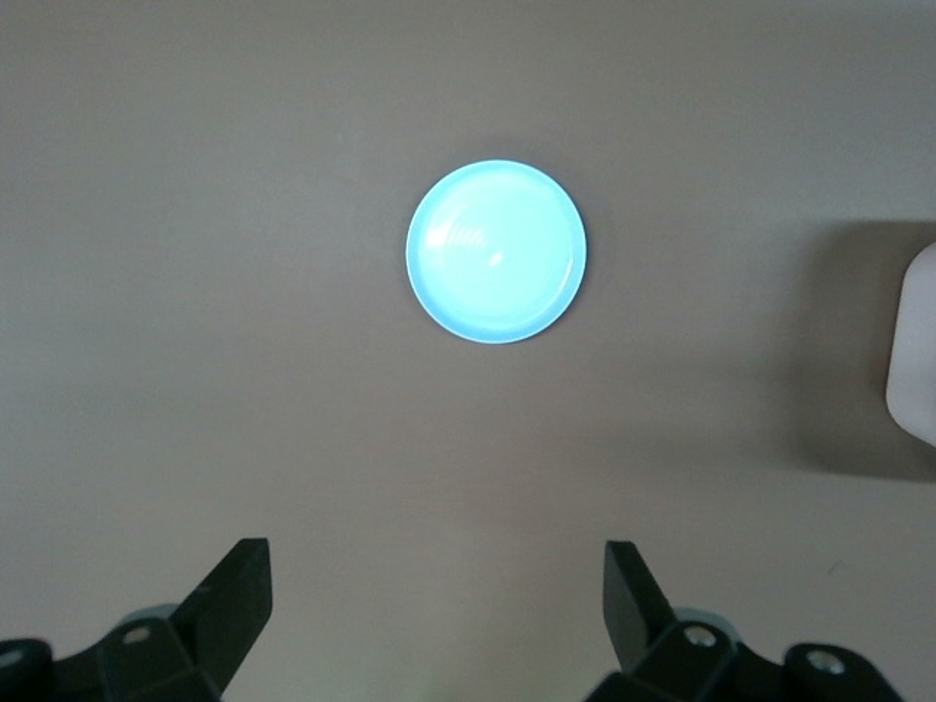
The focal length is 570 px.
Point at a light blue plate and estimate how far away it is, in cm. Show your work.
Pixel: (495, 242)
Edges: (496, 161), (496, 342)
Size in pixels = 342 - 161 = 181 px
True size: about 18.5 cm
Depth = focal length * true size / size in pixels = 570 * 18.5 / 181 = 58.3 cm
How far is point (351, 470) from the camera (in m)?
0.652
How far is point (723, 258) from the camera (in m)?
0.572
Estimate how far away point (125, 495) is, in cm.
69.3
